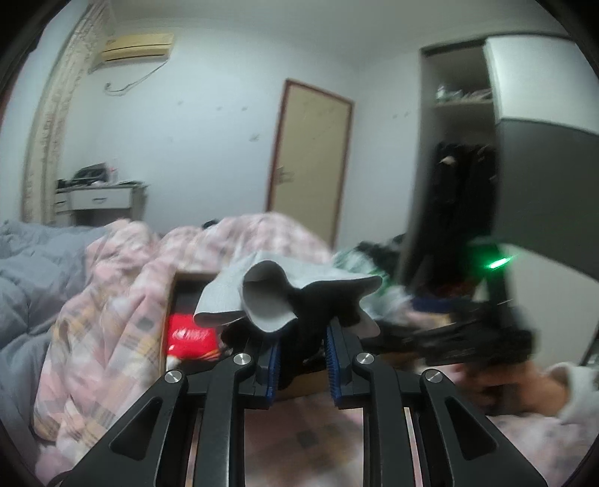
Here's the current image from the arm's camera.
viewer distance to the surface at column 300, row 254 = 0.69m
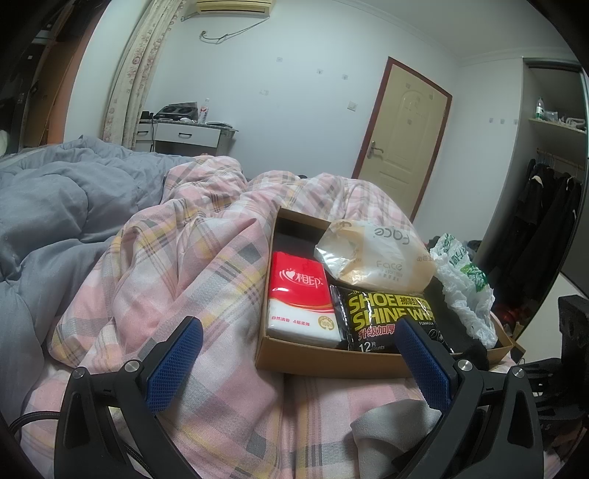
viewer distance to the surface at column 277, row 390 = 0.13m
